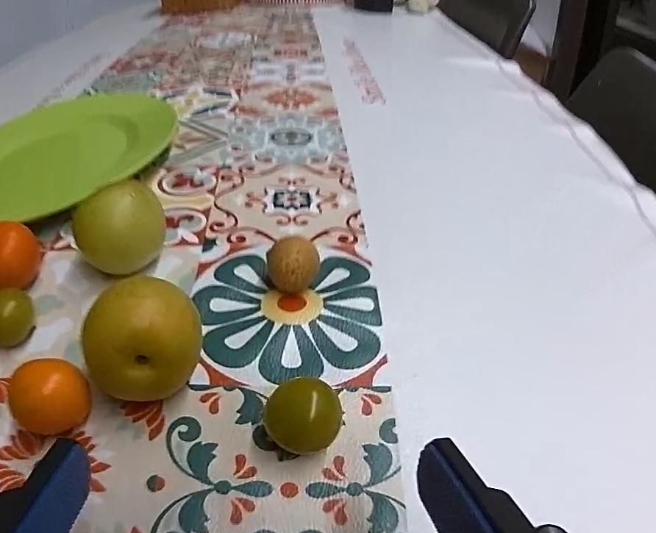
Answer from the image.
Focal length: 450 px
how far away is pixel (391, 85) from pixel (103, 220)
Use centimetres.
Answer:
About 37.2 cm.
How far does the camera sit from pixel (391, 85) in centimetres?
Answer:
About 47.2 cm.
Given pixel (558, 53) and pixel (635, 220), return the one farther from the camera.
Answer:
Pixel (558, 53).
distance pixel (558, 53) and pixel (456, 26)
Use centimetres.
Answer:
About 116.0 cm.
